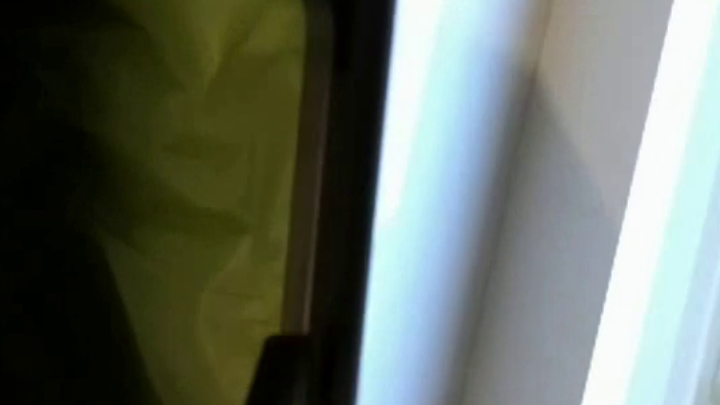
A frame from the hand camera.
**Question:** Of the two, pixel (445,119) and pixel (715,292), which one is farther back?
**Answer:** Pixel (715,292).

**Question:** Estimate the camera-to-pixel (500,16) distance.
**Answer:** About 753 mm.

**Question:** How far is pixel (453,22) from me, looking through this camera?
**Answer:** About 701 mm.

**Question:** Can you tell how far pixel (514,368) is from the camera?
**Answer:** About 781 mm.

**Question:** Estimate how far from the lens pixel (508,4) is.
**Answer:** About 761 mm.

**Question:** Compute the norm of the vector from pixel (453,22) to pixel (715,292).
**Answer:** About 473 mm.

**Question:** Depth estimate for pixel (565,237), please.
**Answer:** About 771 mm.

